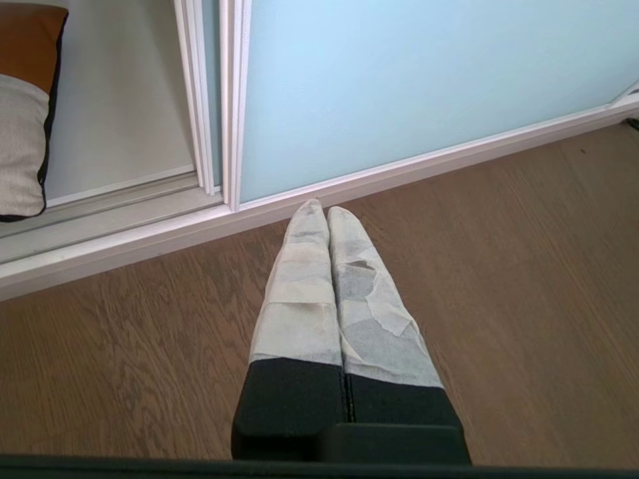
> Need the farther of the door at (422,86) and pixel (130,247) from the camera.
A: the door at (422,86) B: pixel (130,247)
B: pixel (130,247)
> Need the farther of pixel (237,380) and pixel (585,298) from the camera.
A: pixel (585,298) B: pixel (237,380)
A: pixel (585,298)
> Need the farther of pixel (48,351) and pixel (492,439) from the camera.
A: pixel (48,351) B: pixel (492,439)
B: pixel (492,439)
> depth from camera for pixel (482,217)
A: 14.3 cm B: 89.3 cm C: 48.5 cm D: 26.4 cm
B: 89.3 cm
> the depth at pixel (488,332)?
A: 372.6 cm B: 173.5 cm C: 37.6 cm D: 80.8 cm
D: 80.8 cm
> How far do you reckon pixel (585,298) is from the door at (422,86)?
A: 59.7 cm B: 34.9 cm
A: 59.7 cm
> For the log: distance between pixel (488,332) and pixel (492,439)?
A: 3.2 cm B: 17.9 cm C: 5.7 cm D: 10.1 cm
B: 17.9 cm
> How far does pixel (130,247) sit from pixel (237,380)?
A: 26.1 cm B: 15.5 cm
A: 26.1 cm
